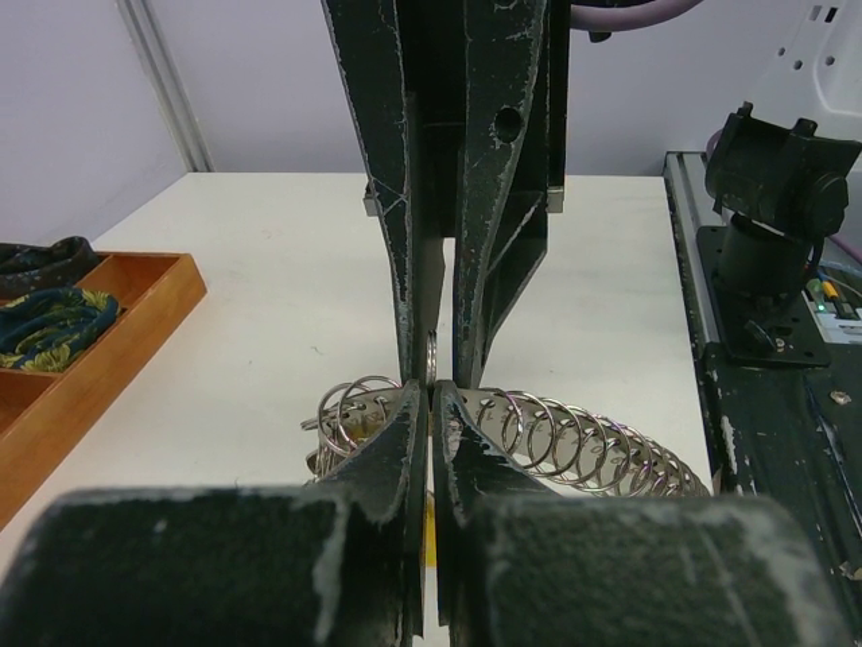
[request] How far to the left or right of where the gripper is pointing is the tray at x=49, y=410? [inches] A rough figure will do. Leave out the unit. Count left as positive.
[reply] 11
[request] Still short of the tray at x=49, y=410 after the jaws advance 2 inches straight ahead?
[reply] Yes.
